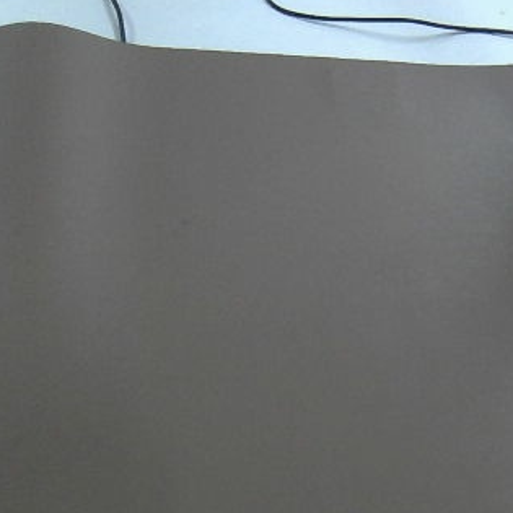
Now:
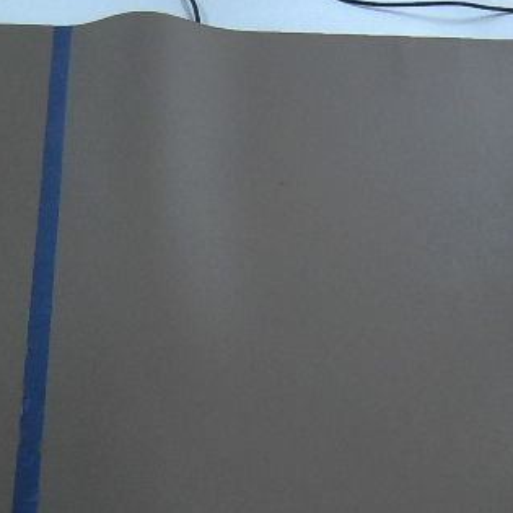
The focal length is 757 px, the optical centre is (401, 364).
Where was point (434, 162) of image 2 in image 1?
[364, 196]
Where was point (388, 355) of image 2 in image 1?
[298, 412]
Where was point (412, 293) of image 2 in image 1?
[331, 342]
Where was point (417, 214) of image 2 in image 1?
[342, 253]
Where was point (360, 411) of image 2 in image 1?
[263, 475]
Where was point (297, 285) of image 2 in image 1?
[202, 331]
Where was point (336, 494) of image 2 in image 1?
out of view
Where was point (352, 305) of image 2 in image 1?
[262, 354]
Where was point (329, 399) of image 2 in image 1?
[229, 462]
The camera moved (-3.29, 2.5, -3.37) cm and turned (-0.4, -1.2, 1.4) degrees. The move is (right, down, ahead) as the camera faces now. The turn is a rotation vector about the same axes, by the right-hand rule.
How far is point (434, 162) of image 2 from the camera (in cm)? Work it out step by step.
Same point in image 1: (364, 196)
Lens distortion: small
With the camera's turn undone = (364, 196) rotated by (0.4, 1.2, -1.4) degrees = (376, 191)
Disparity in x = 376 - 434 = -58 px
Pixels from centre = 376 - 401 = -25 px
Depth = (focal length · move right - pixels from centre · move ahead) / disparity = (757 · (-3.29) - (-25) · (-3.37)) / (-58) = (-2490.53 - 84.25) / (-58) = -2574.78 / (-58) = 44.4 cm
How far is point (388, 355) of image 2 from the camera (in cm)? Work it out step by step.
Same point in image 1: (298, 412)
Lens distortion: small
With the camera's turn undone = (298, 412) rotated by (0.4, 1.2, -1.4) degrees = (315, 409)
Disparity in x = 315 - 388 = -73 px
Pixels from centre = 315 - 401 = -86 px
Depth = (focal length · move right - pixels from centre · move ahead) / disparity = (757 · (-3.29) - (-86) · (-3.37)) / (-73) = (-2490.53 - 289.82) / (-73) = -2780.35 / (-73) = 38.1 cm
